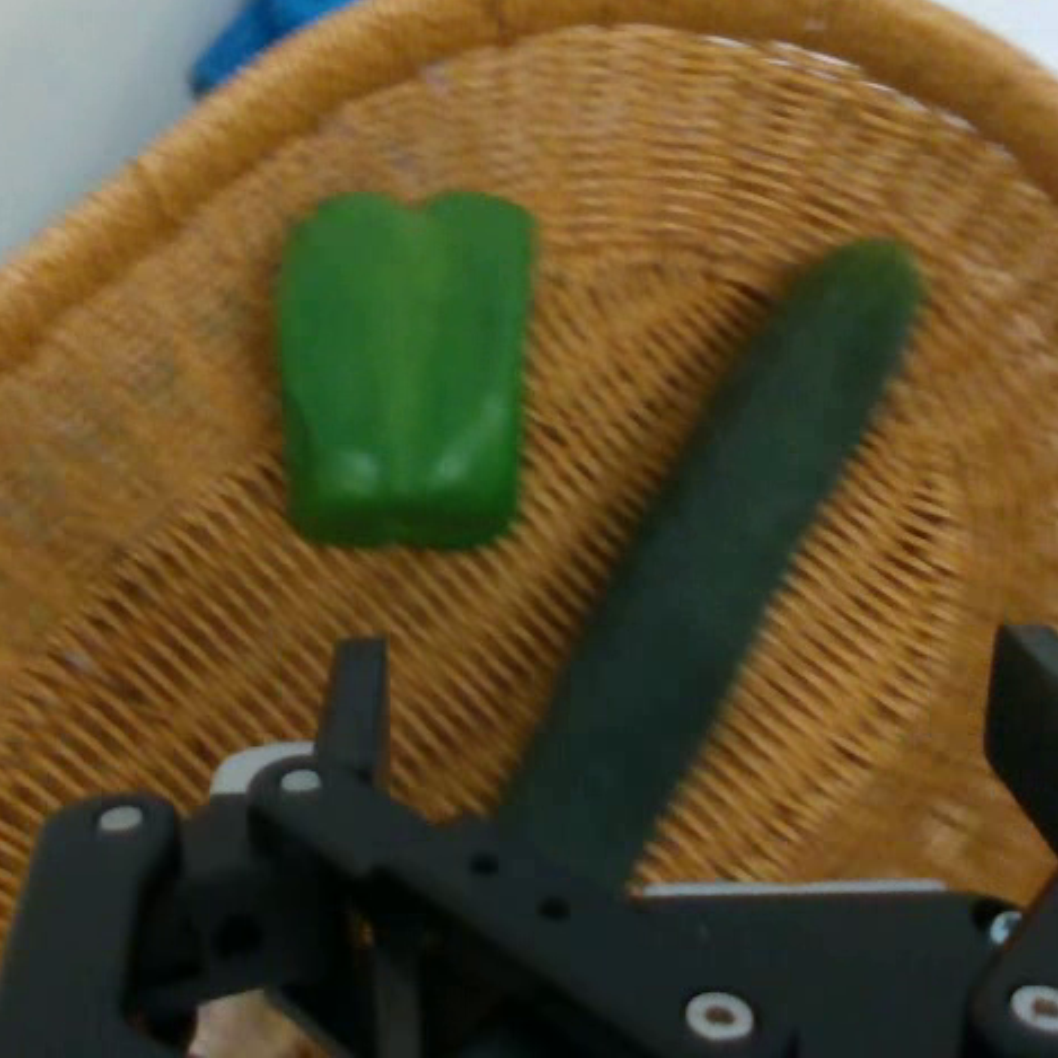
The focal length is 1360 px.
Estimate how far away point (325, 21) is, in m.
0.326
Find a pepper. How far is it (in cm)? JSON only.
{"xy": [407, 371], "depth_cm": 30.2}
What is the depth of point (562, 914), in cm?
11.0
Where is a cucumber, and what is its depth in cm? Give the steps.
Position in the image: (711, 571)
Endpoints: (647, 515), (780, 585)
Apparent size = √((780 - 647)² + (585 - 515)²) = 150 px
True size ≈ 3.4 cm
Depth = focal length · true size / apparent size = 1360 · 3.4 / 150 = 30.8 cm
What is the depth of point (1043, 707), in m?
0.167
